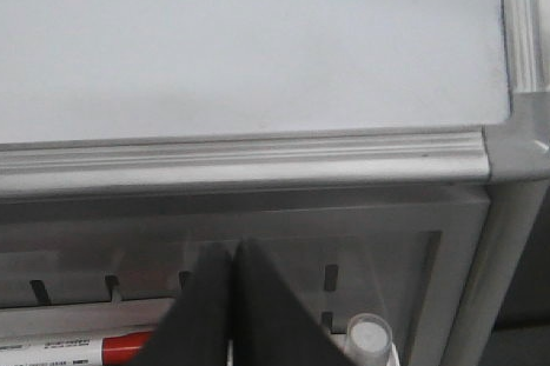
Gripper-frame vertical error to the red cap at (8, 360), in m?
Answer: 0.158 down
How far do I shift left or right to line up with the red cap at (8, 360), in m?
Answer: 0.122 left
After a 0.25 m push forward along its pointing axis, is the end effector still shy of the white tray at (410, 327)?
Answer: No
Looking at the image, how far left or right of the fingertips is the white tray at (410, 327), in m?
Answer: 0.097 right
